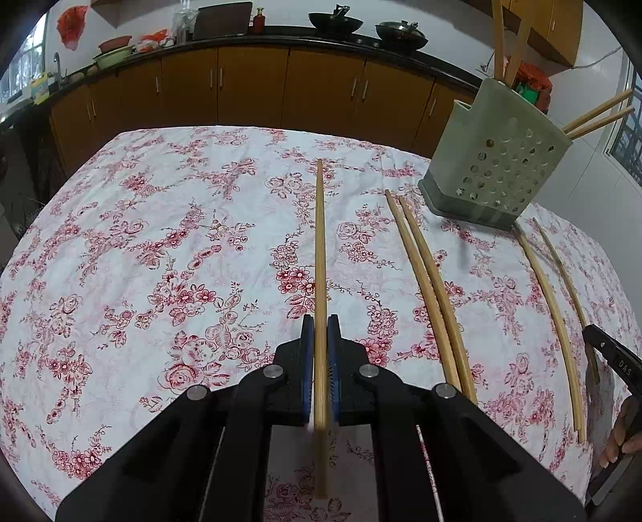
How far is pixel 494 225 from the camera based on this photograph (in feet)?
0.771

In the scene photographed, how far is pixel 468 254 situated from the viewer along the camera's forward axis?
0.638 feet

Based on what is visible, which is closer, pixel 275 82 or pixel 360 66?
pixel 360 66

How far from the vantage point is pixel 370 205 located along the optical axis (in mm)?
213

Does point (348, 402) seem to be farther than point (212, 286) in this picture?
No

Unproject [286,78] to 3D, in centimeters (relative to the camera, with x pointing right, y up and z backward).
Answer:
(-17.4, 93.6, -101.1)

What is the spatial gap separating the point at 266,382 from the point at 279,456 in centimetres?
5.5

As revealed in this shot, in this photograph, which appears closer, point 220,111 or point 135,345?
point 135,345

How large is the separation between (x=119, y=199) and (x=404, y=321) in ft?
0.855

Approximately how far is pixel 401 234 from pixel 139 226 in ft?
0.697

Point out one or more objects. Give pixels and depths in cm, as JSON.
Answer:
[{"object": "grey-green perforated utensil holder", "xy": [498, 161], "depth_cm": 17.0}, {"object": "wooden chopstick", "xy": [320, 249], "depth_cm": 16.4}, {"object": "table", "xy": [161, 241], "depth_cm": 15.1}]

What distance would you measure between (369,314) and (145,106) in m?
1.750

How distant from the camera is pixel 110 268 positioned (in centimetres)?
12.8

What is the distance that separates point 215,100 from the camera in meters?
1.085

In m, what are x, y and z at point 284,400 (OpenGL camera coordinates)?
(-0.011, -0.041, -0.064)

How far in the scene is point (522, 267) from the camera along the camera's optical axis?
201 millimetres

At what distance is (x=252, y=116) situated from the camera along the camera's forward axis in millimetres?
1178

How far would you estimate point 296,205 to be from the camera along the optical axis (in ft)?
0.643
